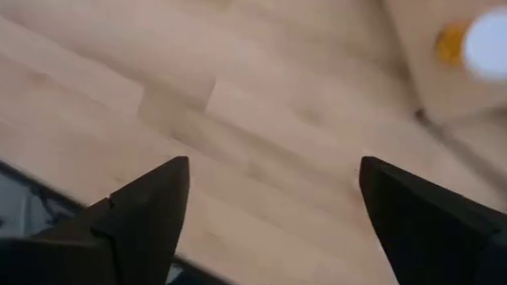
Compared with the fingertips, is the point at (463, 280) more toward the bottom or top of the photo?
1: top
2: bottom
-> 2
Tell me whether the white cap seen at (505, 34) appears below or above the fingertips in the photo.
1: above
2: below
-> 1
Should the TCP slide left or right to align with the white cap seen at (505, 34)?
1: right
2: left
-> 1
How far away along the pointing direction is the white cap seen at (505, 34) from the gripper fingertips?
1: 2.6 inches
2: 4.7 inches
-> 2
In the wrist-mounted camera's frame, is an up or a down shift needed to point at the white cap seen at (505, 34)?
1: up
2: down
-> 1
